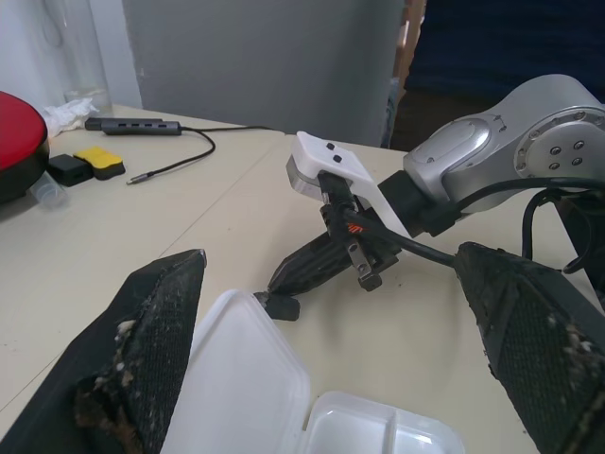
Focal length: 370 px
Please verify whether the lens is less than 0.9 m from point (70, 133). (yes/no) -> Yes.
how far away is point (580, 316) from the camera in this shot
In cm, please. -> Measured from the camera, point (580, 316) is 6.3 cm away.
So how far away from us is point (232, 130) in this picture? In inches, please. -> Point (232, 130) sits 25.6 in from the camera.
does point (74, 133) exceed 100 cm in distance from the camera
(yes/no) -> No.
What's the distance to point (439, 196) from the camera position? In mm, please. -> Along the camera's viewing axis, point (439, 196) is 244 mm out.
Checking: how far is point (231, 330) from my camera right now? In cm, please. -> From the lens, point (231, 330) is about 18.3 cm away.
